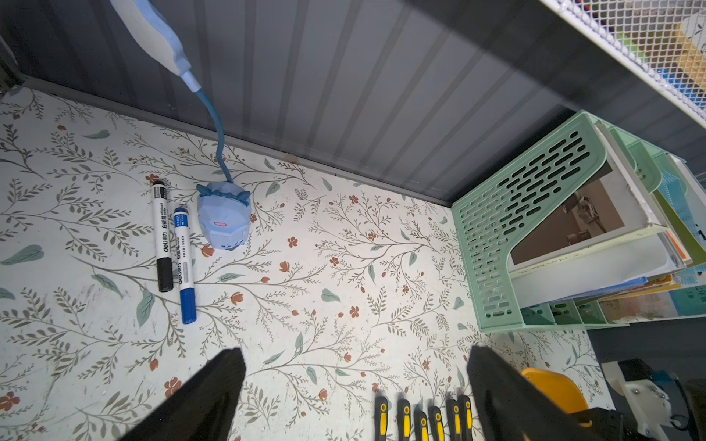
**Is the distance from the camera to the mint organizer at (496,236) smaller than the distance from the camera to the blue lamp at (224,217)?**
No.

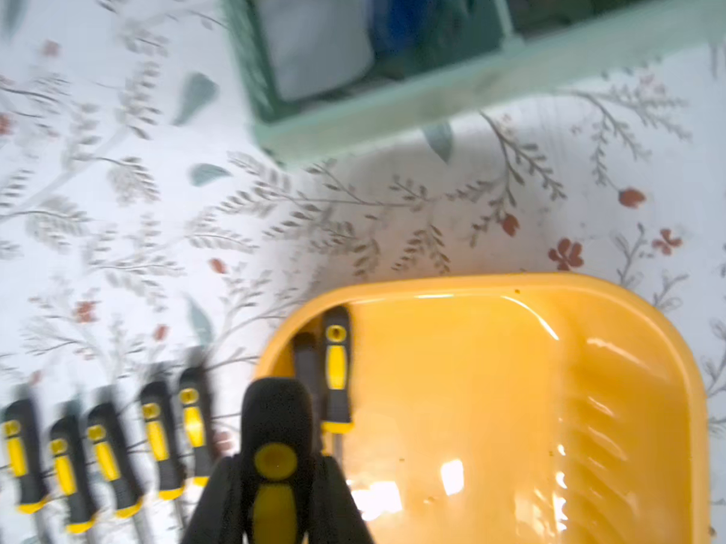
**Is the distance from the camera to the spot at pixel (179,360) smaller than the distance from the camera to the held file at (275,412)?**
No.

